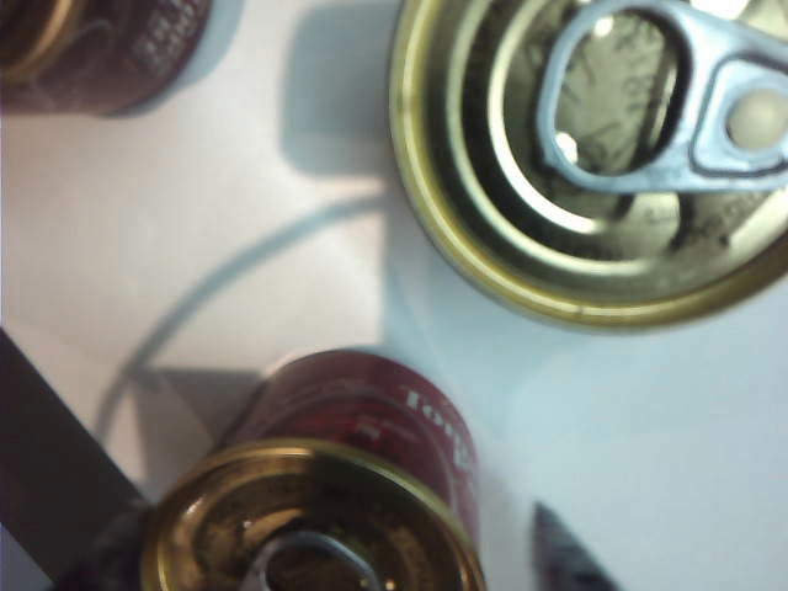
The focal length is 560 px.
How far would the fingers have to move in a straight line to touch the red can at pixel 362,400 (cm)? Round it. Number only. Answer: 2
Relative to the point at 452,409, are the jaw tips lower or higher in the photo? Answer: lower
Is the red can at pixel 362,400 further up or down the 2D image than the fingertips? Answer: up
